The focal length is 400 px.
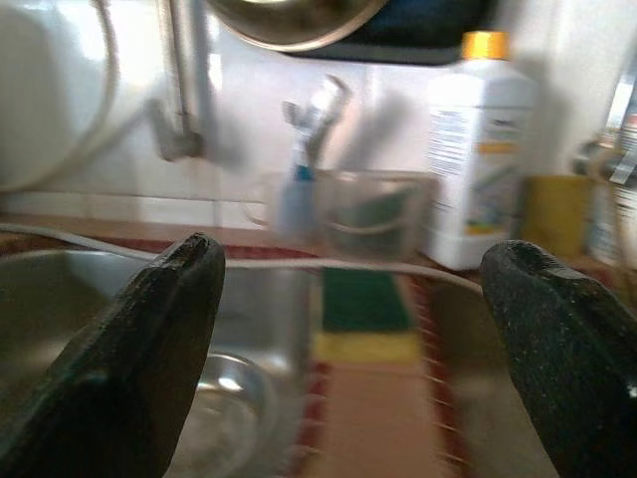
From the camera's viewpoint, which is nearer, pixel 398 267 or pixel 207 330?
pixel 207 330

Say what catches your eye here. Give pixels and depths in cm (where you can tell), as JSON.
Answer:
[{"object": "clear container", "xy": [372, 213]}, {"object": "yellow cap", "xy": [485, 46], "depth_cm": 36.8}]

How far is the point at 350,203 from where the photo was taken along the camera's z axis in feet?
1.277

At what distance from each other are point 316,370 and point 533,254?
19.9cm

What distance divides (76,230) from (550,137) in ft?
1.916

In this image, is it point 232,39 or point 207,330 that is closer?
point 207,330

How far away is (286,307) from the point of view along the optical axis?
440 millimetres

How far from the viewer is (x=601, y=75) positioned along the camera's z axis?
0.426 m

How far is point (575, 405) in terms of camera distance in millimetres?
65

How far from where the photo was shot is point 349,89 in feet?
1.509

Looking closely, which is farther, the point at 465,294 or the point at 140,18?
the point at 140,18

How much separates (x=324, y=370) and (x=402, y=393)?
0.166ft

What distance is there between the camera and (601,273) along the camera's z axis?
16.74 inches

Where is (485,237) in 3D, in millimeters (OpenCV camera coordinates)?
(168, 2, 404)

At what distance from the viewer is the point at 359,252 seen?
1.295ft

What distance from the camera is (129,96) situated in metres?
0.492

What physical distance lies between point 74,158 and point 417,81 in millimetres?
445

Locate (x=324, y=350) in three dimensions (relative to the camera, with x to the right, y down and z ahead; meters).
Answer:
(0.004, 0.077, 0.270)
